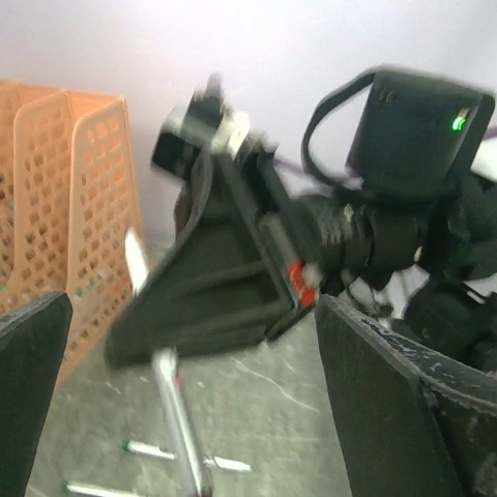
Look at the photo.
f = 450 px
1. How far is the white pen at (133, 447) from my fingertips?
~35.1cm.
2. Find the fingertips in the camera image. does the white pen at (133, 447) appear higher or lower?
Lower.
